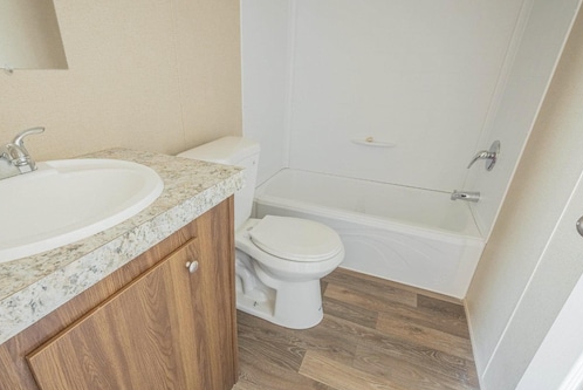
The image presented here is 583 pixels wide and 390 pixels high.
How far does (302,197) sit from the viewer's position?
100 inches

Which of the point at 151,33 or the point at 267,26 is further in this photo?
the point at 267,26

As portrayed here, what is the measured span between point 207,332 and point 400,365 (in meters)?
0.94

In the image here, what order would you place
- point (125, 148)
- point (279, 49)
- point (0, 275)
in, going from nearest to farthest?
point (0, 275)
point (125, 148)
point (279, 49)

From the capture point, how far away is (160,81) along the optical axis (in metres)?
1.15

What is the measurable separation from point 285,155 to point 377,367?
5.51 feet

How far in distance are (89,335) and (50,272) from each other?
154 mm

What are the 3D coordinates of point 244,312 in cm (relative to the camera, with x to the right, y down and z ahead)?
(-26, 62, 156)

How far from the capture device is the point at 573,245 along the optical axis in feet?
2.85

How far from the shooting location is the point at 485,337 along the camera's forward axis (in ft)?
4.46

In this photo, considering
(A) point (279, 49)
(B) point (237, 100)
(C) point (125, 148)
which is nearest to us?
(C) point (125, 148)

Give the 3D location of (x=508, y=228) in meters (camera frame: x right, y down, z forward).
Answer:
(0.93, 0.15, 1.39)

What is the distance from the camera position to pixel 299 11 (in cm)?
215

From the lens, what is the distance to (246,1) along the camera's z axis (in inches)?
62.8

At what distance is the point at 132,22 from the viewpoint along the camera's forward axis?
100cm

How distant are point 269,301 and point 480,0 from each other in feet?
6.69

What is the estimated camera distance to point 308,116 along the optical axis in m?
2.39

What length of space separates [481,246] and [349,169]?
1060 millimetres

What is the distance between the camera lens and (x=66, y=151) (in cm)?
85

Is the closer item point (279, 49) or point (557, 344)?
point (557, 344)

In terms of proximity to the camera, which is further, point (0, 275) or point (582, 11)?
point (582, 11)

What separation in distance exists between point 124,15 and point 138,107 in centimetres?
27

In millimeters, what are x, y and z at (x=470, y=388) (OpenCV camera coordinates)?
(725, 796, 1261)
